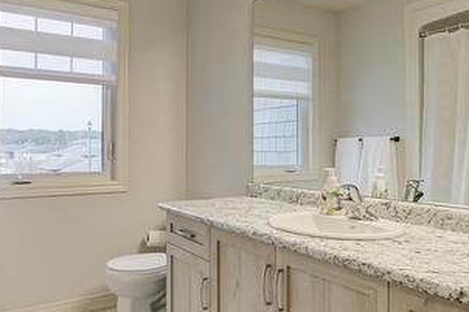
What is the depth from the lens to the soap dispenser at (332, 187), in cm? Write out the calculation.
Edges: (333, 167), (330, 214)
Physical size parallel to the image plane ≈ 21.0 cm
Apparent size = √((333 - 330)² + (214 - 167)²) = 47 px
Focal length ≈ 370 px
Depth = focal length · physical size / apparent size = 370 · 21.0 / 47 = 165.3 cm
